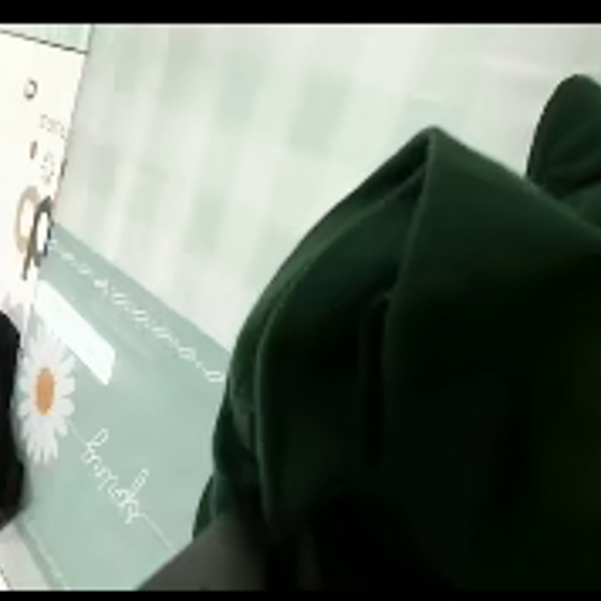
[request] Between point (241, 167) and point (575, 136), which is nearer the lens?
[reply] point (575, 136)
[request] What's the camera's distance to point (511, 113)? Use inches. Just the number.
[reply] 12
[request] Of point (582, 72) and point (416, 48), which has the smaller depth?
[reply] point (582, 72)
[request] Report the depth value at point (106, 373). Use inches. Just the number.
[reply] 22
